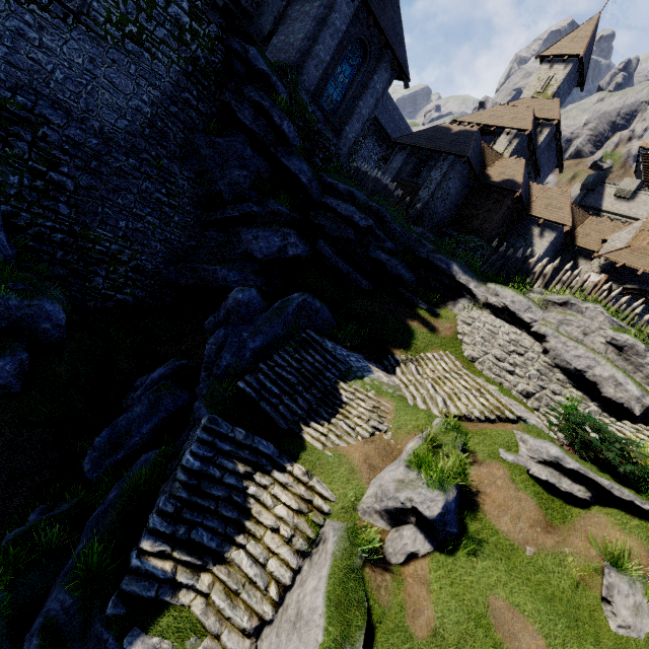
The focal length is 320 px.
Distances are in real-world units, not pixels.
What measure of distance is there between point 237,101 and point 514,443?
55.6 feet

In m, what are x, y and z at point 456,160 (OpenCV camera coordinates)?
(9.04, -11.18, 22.16)

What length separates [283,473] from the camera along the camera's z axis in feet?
28.4

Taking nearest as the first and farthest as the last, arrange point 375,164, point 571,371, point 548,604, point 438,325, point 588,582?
point 548,604 < point 588,582 < point 571,371 < point 438,325 < point 375,164

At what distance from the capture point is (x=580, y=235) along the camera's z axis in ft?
80.5

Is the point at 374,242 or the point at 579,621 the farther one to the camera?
the point at 374,242

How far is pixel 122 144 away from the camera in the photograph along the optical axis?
13.2 meters

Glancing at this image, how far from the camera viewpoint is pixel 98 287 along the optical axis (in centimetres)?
1420

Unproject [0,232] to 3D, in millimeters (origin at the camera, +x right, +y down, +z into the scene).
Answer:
(-11092, -3142, 11109)

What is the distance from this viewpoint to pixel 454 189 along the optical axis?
75.5 feet

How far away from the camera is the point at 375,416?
10805mm

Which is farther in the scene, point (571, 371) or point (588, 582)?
point (571, 371)

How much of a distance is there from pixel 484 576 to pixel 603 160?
328 ft

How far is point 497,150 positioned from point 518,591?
2966 centimetres

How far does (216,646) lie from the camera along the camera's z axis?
6.10 m

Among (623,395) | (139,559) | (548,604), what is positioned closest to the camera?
(139,559)

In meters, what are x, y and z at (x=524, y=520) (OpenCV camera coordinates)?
(5.10, 5.00, 8.27)

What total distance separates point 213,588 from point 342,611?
2.65 meters

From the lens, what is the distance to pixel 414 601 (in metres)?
6.86

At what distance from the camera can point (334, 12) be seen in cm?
1513

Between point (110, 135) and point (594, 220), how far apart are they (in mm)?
31944

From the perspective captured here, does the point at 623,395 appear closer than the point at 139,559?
No

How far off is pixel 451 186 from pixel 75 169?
21359 millimetres
